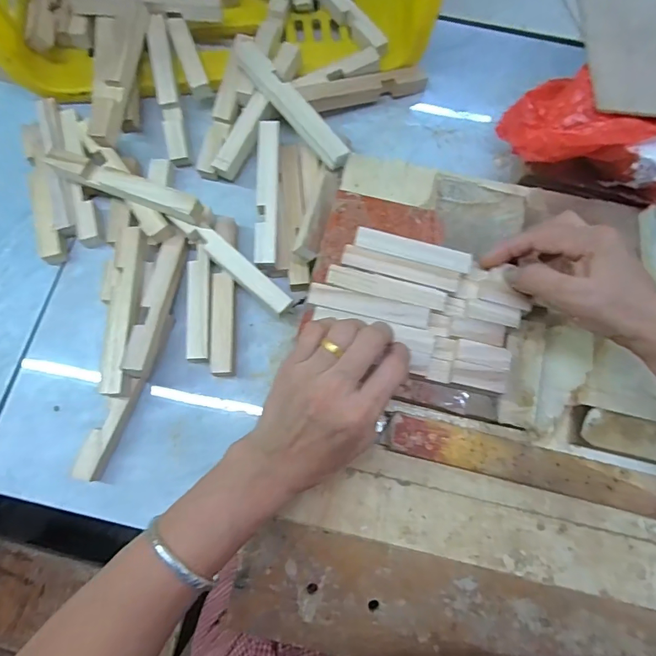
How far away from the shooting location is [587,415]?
33.3 cm

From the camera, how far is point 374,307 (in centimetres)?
33.7

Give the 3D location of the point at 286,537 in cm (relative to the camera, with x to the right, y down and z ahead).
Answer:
(-3.2, 16.5, 34.7)

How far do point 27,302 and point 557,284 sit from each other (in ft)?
1.478

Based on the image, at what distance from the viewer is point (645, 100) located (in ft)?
1.134

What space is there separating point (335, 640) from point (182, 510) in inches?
6.58

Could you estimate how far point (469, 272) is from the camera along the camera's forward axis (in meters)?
0.343

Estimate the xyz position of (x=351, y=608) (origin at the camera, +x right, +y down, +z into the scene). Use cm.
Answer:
(1.8, 21.5, 33.6)

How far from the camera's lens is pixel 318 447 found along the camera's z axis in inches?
10.99

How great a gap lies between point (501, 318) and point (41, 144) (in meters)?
0.462

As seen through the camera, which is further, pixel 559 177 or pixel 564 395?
pixel 559 177

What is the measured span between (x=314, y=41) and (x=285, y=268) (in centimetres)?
27.2

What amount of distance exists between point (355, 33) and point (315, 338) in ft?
1.264

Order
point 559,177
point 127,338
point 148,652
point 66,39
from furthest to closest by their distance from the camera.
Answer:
point 66,39, point 559,177, point 127,338, point 148,652

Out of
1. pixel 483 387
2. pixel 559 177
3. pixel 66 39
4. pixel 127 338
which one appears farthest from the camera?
pixel 66 39

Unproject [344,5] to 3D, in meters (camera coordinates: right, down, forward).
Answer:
(0.018, -0.344, 0.468)

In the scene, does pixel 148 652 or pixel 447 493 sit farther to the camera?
pixel 447 493

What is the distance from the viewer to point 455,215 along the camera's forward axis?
379 mm

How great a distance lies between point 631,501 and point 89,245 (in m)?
0.510

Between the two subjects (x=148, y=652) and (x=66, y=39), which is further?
(x=66, y=39)

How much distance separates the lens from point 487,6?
0.510m

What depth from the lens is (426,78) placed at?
1.546 ft

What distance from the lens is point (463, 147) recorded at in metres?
0.467
